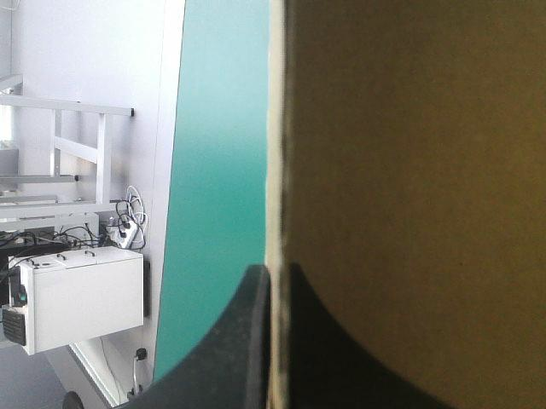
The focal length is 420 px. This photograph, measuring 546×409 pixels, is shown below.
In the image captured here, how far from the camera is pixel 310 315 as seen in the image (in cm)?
8.8

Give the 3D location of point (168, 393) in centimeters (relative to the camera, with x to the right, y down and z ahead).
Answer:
(-1.5, 3.1, 6.3)

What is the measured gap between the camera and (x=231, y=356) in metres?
0.073

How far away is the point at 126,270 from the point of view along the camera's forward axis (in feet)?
7.436

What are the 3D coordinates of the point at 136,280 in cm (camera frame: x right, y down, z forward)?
(-72.7, 53.1, 230.8)

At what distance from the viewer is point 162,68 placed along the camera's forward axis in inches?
81.76

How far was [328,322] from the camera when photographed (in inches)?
3.38

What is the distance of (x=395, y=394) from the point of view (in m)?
0.061

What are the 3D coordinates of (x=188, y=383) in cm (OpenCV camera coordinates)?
(-1.3, 3.1, 6.5)

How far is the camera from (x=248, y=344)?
7.7 centimetres

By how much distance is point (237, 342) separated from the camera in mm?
78

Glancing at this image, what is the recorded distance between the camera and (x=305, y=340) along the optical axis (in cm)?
7.8
